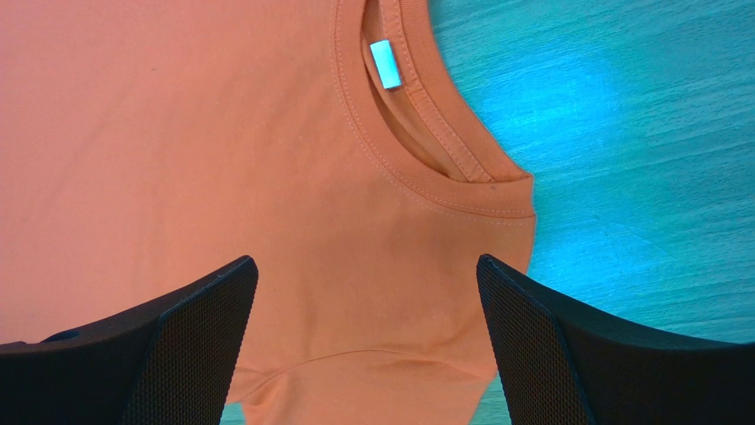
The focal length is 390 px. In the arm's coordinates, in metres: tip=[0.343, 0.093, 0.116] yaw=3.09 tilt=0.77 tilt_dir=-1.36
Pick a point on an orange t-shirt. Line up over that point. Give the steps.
Orange t-shirt: at (210, 142)
Going straight down, the gripper lands at: (411, 225)
Offset right in the image ≈ -0.145 m
Offset up in the image ≈ 0.057 m
Image right, in the arm's axes = (cos(yaw), sin(yaw)) = (cos(3.09), sin(3.09)) = (-0.999, 0.052)
Image up, in the arm's axes = (-sin(yaw), cos(yaw)) = (-0.052, -0.999)
Move = offset right × image right + offset up × image up = -0.145 × (-0.999, 0.052) + 0.057 × (-0.052, -0.999) = (0.142, -0.064) m
Target = tip + move = (0.343, 0.093) + (0.142, -0.064) = (0.485, 0.029) m
Length of the move = √(0.142² + (-0.064)²) = 0.156 m
Already lined up (within 0.02 m)? 0.156 ≥ 0.02, so no
